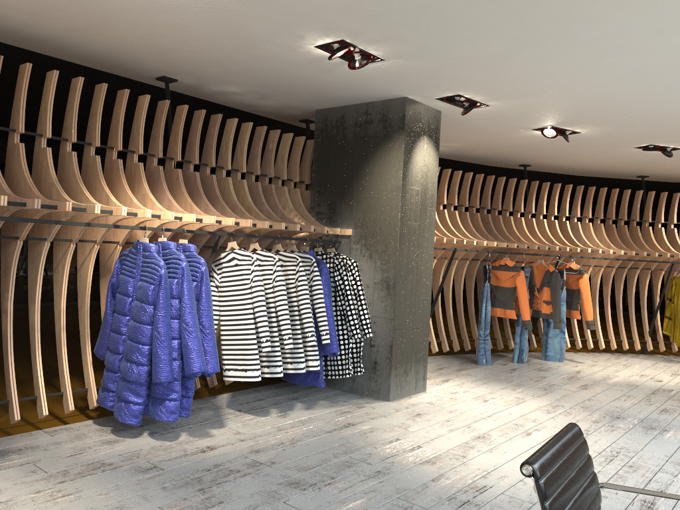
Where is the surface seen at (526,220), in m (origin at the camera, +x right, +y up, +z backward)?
(2.77, 0.36, -8.76)

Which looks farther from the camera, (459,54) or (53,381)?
(53,381)

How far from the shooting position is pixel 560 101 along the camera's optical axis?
525 centimetres

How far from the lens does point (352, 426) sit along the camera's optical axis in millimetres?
4526

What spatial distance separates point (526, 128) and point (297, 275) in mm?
3195

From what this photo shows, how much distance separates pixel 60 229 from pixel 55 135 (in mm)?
5712

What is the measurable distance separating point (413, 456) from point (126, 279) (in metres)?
2.31

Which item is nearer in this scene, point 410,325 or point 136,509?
point 136,509

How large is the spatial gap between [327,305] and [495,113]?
254 cm

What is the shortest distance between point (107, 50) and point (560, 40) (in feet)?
10.7

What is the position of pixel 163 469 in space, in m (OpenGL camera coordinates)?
(-1.04, -1.33, -3.48)

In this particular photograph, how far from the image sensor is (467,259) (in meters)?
8.02

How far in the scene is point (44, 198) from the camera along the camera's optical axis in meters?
3.80

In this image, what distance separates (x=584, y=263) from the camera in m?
8.99

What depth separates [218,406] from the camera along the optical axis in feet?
16.0

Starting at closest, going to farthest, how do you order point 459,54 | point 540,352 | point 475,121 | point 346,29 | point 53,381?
point 346,29 < point 459,54 < point 53,381 < point 475,121 < point 540,352

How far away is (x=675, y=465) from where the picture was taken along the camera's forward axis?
13.3 ft

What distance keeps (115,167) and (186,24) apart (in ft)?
4.40

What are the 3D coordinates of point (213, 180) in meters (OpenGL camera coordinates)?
(-1.14, 0.58, -5.29)

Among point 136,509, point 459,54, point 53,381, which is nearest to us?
point 136,509

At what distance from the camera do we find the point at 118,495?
3101 millimetres

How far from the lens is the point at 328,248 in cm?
588

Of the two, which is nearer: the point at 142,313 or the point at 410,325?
the point at 142,313
